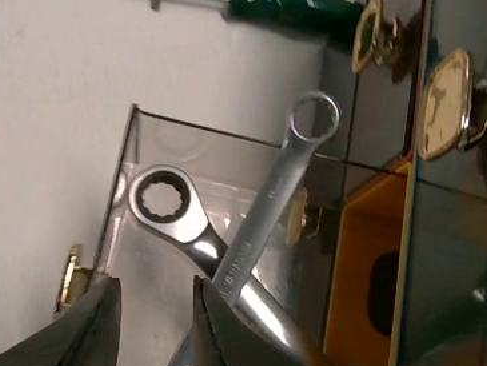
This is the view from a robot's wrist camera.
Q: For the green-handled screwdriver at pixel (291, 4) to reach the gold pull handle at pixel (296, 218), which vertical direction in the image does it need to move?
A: down
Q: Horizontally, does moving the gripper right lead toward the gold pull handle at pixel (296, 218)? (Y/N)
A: Y
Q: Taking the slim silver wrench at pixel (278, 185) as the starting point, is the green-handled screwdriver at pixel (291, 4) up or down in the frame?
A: up
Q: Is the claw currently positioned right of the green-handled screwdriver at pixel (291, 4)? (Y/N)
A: N
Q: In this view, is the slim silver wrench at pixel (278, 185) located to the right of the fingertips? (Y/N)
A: Y
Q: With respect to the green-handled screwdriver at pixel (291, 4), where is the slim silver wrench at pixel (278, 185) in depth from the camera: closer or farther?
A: closer
